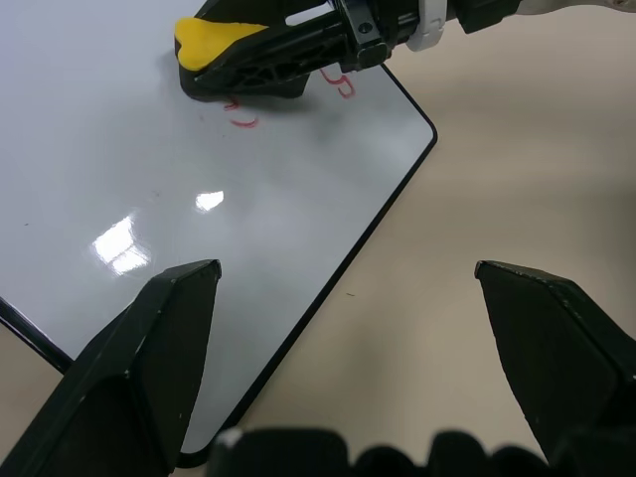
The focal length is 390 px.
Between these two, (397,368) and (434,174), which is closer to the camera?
(397,368)

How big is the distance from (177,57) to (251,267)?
4.31 inches

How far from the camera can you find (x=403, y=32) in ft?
0.590

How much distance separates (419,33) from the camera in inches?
7.11

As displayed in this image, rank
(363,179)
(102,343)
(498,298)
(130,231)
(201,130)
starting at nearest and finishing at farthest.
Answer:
(102,343), (498,298), (130,231), (201,130), (363,179)

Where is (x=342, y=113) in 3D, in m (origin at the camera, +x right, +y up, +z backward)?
(0.016, 0.081, -0.251)

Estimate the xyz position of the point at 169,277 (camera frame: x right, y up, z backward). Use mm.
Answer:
(-29, -7, -78)

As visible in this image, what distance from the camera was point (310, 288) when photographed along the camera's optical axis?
0.197 meters

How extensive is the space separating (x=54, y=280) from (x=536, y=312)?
15.0 centimetres

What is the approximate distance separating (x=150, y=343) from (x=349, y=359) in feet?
0.442

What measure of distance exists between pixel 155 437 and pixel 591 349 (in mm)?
73

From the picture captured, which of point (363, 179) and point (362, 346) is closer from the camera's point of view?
point (362, 346)

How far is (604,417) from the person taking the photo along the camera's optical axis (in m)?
0.061

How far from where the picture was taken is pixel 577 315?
0.067 metres

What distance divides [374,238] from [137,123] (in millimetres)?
139

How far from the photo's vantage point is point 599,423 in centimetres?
6.1

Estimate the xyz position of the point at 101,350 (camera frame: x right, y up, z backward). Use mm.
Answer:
(-34, -17, -61)

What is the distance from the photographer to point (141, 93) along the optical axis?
181 mm

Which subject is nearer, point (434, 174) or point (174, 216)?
point (174, 216)

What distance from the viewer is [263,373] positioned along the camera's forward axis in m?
0.170

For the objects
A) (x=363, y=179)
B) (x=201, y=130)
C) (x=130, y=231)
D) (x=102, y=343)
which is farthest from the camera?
(x=363, y=179)

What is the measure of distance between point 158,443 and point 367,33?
0.163m

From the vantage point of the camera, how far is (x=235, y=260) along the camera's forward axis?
0.589 feet
